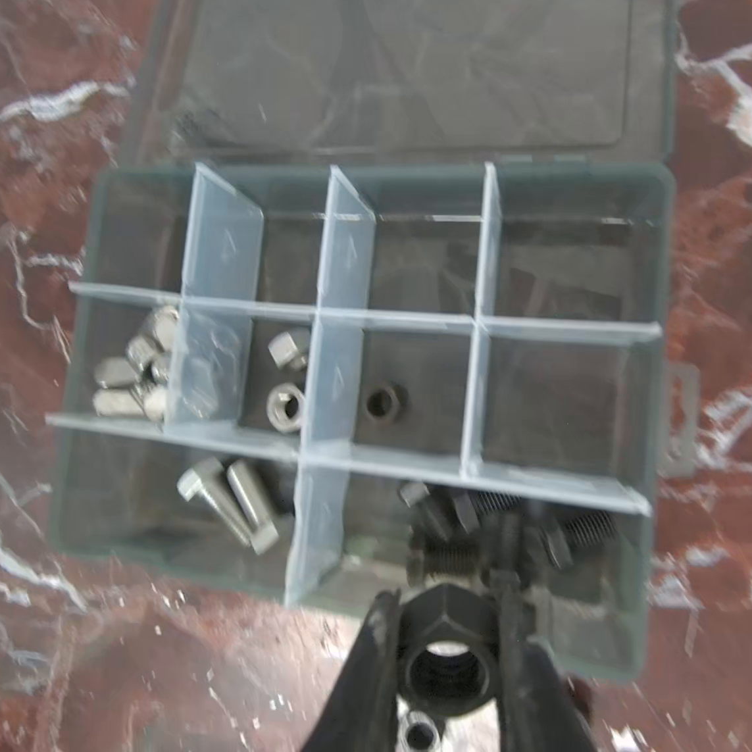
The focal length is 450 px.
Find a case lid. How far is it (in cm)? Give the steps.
Position in the image: (307, 62)
Edges: (144, 63), (668, 63)
Apparent size = 668 - 144 = 524 px
True size ≈ 33.5 cm
Distance from the camera = focal length × true size / apparent size = 450 × 33.5 / 524 = 28.8 cm
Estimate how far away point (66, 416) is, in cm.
23.6
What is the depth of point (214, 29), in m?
0.296
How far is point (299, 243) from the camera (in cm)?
27.0
